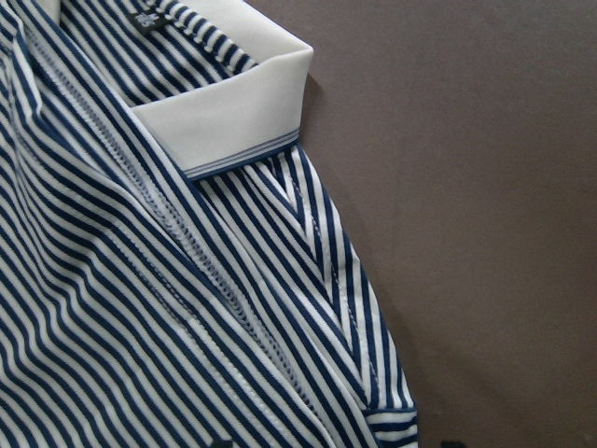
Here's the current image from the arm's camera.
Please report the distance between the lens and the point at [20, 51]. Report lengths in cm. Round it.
20 cm or so.
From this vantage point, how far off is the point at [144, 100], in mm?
That's 201 mm.
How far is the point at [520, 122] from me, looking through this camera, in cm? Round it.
19 cm.
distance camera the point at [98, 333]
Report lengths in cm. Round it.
The point at [98, 333] sits about 18 cm away.
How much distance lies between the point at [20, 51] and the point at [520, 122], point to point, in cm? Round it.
About 23 cm, straight-line.
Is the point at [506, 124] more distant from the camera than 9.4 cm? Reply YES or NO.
YES.
